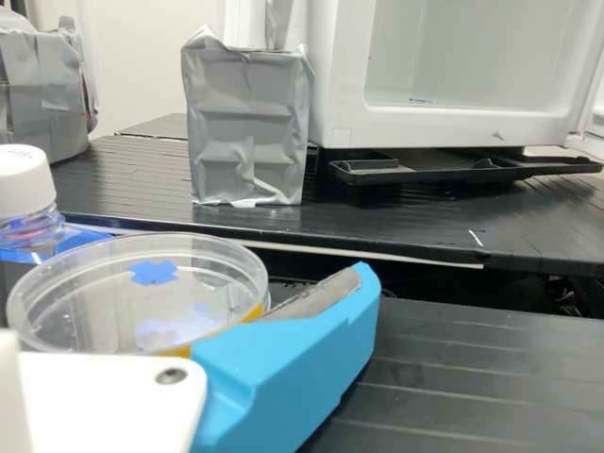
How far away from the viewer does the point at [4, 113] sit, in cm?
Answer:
32.4 cm.
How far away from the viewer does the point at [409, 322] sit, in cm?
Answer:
18.0 cm.
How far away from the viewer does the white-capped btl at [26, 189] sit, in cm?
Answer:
21.3 cm.
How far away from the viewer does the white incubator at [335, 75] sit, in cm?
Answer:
32.5 cm.
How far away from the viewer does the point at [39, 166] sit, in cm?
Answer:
21.8 cm.
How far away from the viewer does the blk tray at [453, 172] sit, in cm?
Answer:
35.6 cm.
